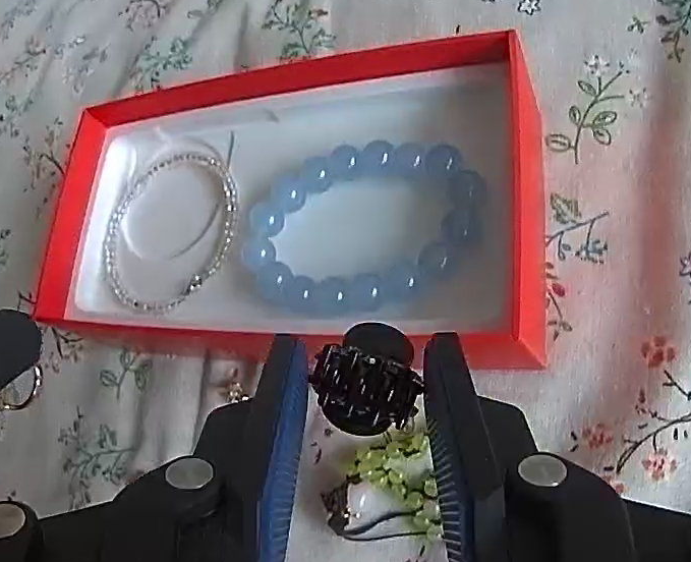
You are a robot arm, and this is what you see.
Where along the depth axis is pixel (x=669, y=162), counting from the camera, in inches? About 7.8 in
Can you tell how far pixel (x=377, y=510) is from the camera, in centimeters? About 20.4 cm
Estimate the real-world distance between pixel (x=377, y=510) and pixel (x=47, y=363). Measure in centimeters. About 17.8 cm
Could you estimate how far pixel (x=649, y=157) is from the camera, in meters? About 0.203 m
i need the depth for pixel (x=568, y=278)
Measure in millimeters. About 206 mm
